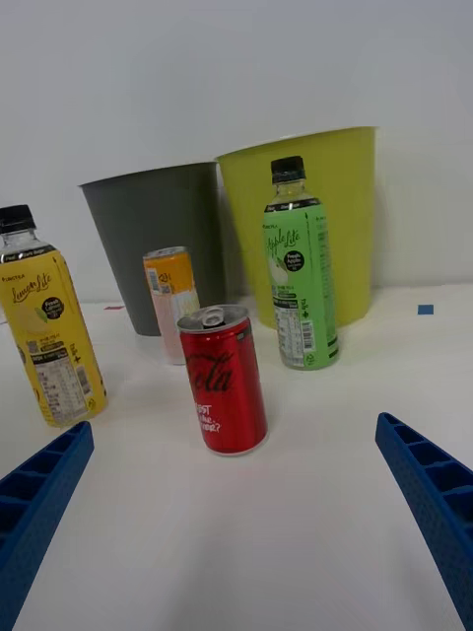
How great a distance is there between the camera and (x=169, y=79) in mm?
602

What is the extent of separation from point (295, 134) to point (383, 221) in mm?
185

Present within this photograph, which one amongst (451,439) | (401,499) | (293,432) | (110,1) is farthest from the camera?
(110,1)

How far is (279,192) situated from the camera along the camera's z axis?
0.365m

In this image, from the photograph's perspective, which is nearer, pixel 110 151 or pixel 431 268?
pixel 431 268

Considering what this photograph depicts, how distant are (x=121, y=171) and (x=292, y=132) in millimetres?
314

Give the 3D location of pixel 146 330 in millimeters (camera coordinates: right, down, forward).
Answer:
(-134, 22, 582)

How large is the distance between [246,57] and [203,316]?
1.507 ft

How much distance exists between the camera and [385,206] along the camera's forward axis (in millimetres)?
569

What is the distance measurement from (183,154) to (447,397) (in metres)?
0.538

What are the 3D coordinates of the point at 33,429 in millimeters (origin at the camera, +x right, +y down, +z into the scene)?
(-200, 112, 381)

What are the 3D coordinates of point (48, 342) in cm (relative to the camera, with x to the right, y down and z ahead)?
(-16.7, 2.4, 34.6)

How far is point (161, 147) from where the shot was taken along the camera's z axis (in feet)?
2.137

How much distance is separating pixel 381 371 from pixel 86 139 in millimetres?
639

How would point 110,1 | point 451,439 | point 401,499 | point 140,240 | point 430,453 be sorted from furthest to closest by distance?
point 110,1
point 140,240
point 451,439
point 401,499
point 430,453

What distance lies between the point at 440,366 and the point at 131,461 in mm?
291

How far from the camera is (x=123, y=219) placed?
19.85 inches

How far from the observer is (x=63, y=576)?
22.0 cm

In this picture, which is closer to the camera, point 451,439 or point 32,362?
point 451,439

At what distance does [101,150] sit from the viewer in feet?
2.267

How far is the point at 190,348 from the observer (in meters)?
0.265

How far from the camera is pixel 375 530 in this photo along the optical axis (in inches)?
8.42
